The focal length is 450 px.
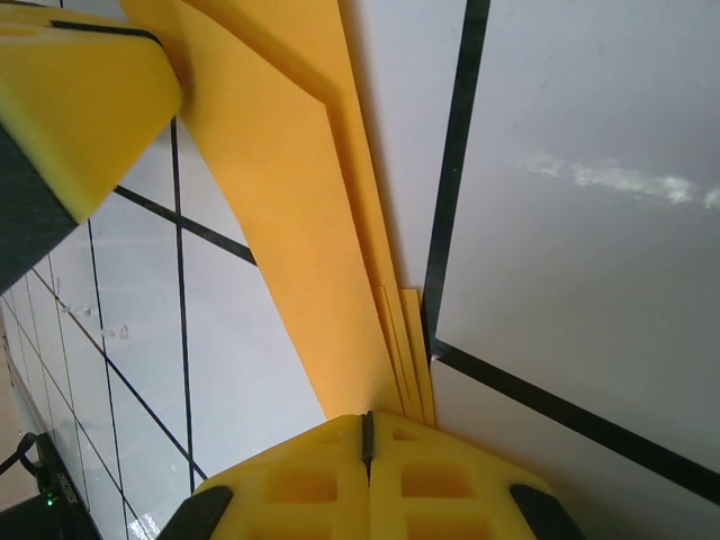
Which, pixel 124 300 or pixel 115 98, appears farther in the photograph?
pixel 124 300

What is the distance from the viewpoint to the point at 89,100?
8.7 centimetres

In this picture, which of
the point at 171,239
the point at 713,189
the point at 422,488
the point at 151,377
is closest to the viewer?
the point at 713,189

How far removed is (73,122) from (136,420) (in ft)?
0.599

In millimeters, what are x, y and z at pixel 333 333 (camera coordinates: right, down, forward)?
(-6, 13, 97)

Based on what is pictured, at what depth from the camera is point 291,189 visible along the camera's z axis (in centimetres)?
9.6

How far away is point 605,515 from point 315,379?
63mm

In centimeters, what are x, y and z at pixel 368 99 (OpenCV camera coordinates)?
(0.2, -3.2, 8.0)

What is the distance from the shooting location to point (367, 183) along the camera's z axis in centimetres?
8.2

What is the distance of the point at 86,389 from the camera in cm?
29.6

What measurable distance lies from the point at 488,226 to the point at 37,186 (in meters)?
0.084

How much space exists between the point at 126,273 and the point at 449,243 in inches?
6.52

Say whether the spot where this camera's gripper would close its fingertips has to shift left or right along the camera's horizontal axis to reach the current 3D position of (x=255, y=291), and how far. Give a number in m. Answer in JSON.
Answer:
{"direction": "left", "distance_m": 0.030}

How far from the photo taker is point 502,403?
0.073 m

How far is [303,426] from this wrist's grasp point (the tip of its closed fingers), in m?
0.031

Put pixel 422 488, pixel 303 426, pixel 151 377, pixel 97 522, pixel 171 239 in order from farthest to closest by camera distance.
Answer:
pixel 97 522 → pixel 151 377 → pixel 171 239 → pixel 303 426 → pixel 422 488

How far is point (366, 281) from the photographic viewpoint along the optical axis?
0.086 m

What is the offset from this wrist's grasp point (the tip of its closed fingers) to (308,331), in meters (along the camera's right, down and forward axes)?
(-0.014, -0.021, 0.010)

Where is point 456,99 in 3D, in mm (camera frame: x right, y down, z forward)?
(15, -27, 68)

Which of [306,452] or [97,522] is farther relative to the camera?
[97,522]

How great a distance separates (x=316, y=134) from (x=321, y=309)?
3.7 centimetres

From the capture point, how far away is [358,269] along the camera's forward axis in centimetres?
8.7

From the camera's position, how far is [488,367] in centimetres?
7.3

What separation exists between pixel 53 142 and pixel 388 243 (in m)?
0.065

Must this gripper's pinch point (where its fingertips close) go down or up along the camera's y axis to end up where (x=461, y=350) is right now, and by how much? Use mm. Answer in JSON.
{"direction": "up", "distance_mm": 21}

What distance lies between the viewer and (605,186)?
0.056 metres
